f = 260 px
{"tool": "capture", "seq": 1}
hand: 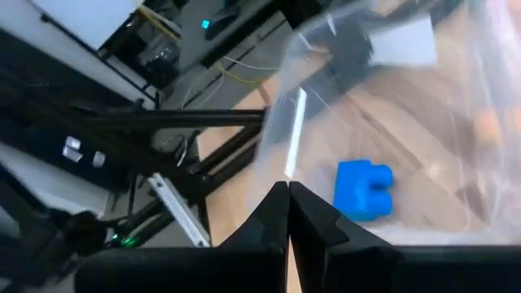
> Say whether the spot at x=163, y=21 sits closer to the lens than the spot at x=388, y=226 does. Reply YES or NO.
NO
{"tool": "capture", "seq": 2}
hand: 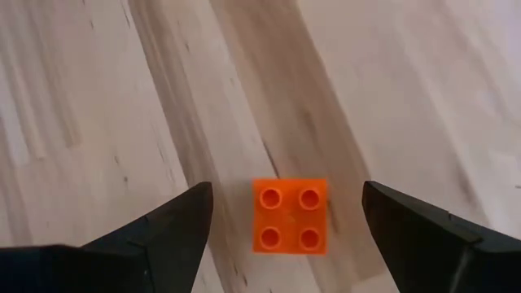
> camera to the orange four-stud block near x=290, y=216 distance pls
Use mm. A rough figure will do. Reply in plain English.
About 109 millimetres.
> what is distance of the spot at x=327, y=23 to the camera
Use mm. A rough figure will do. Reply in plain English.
Estimated at 139 millimetres.
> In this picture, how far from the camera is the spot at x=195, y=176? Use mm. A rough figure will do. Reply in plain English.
The depth is 135 millimetres.
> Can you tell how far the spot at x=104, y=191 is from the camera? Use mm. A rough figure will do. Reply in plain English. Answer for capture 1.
Close to 2424 millimetres.
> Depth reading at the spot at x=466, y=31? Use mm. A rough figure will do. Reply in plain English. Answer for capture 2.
Around 134 millimetres.
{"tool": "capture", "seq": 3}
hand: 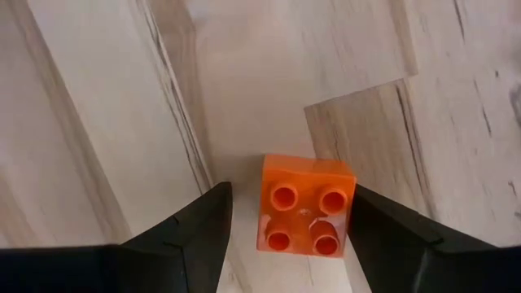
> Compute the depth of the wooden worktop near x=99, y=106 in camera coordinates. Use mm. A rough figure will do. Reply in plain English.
The wooden worktop near x=99, y=106 sits about 92 millimetres away.
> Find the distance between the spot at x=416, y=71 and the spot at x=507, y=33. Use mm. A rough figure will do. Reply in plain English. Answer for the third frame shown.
Roughly 28 millimetres.
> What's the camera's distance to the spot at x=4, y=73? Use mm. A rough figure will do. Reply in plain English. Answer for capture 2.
It's roughly 148 millimetres from the lens.
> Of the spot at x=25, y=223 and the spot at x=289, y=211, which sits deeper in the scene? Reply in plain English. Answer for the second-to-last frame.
The spot at x=25, y=223 lies farther out.
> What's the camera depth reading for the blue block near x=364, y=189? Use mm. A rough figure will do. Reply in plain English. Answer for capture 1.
293 millimetres from the camera.
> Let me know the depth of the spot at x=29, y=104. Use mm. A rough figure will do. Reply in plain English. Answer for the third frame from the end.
Depth: 311 millimetres.
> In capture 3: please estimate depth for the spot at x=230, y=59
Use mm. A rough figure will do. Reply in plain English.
87 millimetres or so.
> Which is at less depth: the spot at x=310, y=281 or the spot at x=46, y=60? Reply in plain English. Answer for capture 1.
Should be the spot at x=310, y=281.
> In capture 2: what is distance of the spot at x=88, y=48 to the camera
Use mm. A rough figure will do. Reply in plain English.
It's roughly 147 millimetres from the lens.
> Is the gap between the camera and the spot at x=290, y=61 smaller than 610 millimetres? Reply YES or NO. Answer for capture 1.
YES
